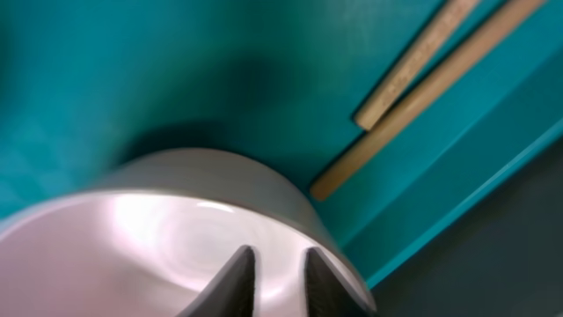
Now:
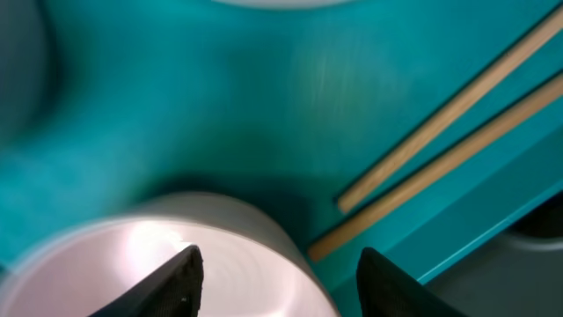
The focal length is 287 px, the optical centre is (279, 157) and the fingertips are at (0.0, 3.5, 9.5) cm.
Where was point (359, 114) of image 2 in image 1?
out of view
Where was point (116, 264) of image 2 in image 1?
[105, 231]
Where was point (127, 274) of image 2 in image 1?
[119, 239]
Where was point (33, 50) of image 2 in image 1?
out of view
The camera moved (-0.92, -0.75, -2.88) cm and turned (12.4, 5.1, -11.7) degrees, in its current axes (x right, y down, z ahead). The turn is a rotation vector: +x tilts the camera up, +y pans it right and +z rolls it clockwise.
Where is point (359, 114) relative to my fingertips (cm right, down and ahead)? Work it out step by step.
Same point in image 1: out of view, so can't triangulate
Estimated depth ~ 12.7 cm
Right of the camera = (x - centre x) * depth / focal length = (359 - 279) * 12.7 / 287 = 3.5 cm
Down from the camera = (y - centre y) * depth / focal length = (114 - 157) * 12.7 / 287 = -1.9 cm
Offset = (right, down, depth) - fingertips = (3.5, -1.9, 12.7) - (0.0, 3.5, 9.5) = (3.5, -5.4, 3.2) cm
Between the fingers? no
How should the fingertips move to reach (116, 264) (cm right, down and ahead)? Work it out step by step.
Same point in image 1: (105, 231)
Lens distortion: small
Corrected for the turn = (105, 231) rotated by (-12.4, -5.1, 11.7) degrees = (33, 263)
Disparity in x = 33 - 116 = -83 px
Pixels from centre = 33 - 279 = -246 px
Depth = (focal length * move right - pixels from centre * move ahead) / disparity = (287 * (-0.92) - (-246) * (-2.88)) / (-83) = (-264.04 - 708.48) / (-83) = -972.52 / (-83) = 11.7 cm
Right of the camera = (x - centre x) * depth / focal length = (116 - 279) * 11.7 / 287 = -6.6 cm
Down from the camera = (y - centre y) * depth / focal length = (264 - 157) * 11.7 / 287 = 4.4 cm
Offset = (right, down, depth) - fingertips = (-6.6, 4.4, 11.7) - (0.0, 3.5, 9.5) = (-6.6, 0.9, 2.2) cm
Between the fingers? no
